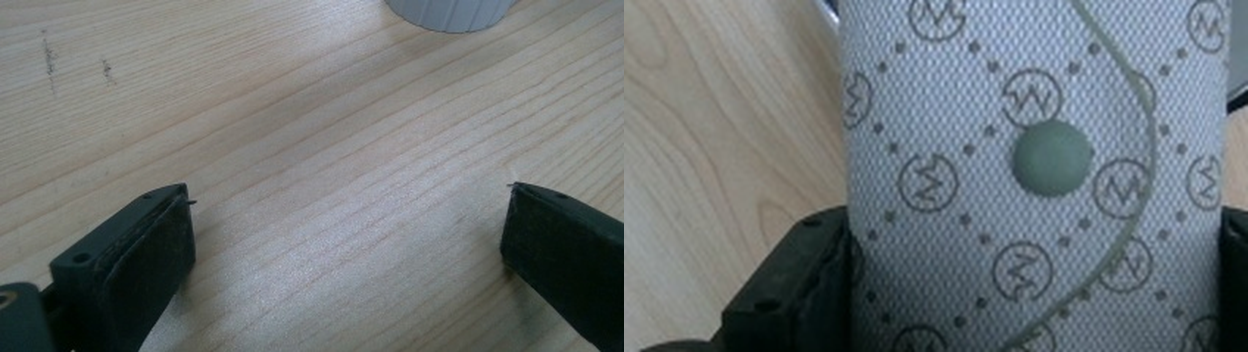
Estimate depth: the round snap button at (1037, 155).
73 mm.
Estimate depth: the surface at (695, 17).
196 mm.
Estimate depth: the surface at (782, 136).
205 mm.
